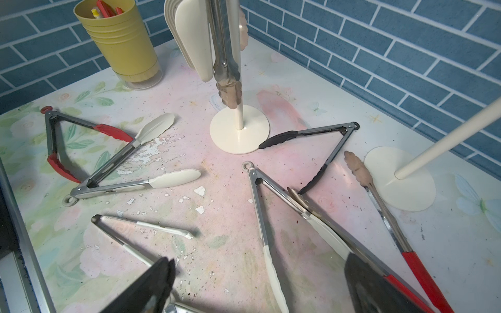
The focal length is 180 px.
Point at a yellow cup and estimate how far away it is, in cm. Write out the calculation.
Position in the image: (119, 35)
Opposite edges: (102, 54), (144, 25)
Apparent span = √((144 − 102)² + (54 − 25)²) = 51 px
True span ≈ 11.2 cm
Depth = focal length × true span ÷ apparent span = 180 × 11.2 ÷ 51 = 39.5 cm
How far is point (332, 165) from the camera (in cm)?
38.6
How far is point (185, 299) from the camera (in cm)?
26.2
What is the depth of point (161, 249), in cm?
29.3
